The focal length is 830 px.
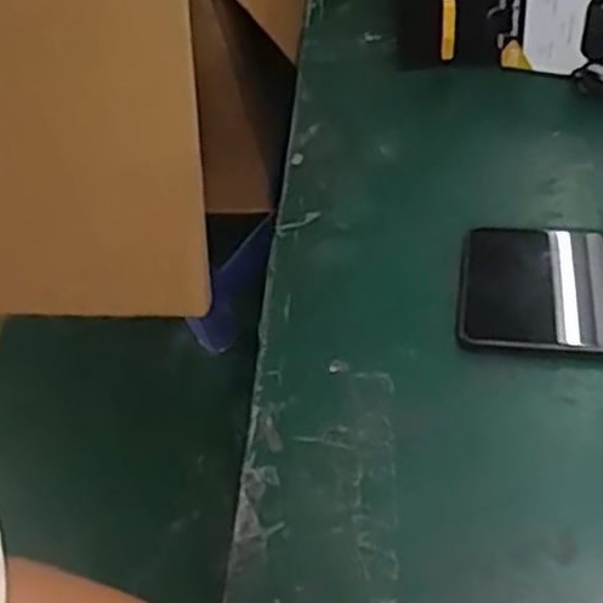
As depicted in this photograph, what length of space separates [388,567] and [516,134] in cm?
27.3

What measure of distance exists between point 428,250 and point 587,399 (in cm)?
12.5

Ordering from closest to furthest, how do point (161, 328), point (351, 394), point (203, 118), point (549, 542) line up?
point (549, 542)
point (351, 394)
point (203, 118)
point (161, 328)

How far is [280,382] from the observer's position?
0.46m

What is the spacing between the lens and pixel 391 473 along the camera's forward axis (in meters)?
0.42

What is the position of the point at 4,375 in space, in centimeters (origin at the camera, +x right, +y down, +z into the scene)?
(-43.6, 10.7, 128.9)

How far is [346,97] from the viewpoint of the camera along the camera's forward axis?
1.811 feet

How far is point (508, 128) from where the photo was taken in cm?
51.2

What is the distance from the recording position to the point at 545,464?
0.41 m

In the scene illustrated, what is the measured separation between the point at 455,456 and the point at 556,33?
0.28 meters

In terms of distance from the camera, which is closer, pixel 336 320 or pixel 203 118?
pixel 336 320

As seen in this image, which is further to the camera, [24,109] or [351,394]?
[24,109]

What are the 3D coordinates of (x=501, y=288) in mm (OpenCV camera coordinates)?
(112, -8, 452)

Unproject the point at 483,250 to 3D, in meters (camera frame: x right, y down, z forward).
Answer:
(0.106, -0.030, 0.470)

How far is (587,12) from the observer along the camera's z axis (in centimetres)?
48.6

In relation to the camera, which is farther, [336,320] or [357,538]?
[336,320]

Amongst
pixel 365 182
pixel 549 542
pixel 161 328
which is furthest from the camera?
pixel 161 328

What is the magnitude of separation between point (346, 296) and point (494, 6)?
209mm

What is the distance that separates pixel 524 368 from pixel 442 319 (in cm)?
5.2

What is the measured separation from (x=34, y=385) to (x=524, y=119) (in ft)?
3.19

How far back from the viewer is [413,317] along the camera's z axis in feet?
1.52

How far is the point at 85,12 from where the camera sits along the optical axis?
2.140 ft

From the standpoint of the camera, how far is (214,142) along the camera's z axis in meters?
0.75
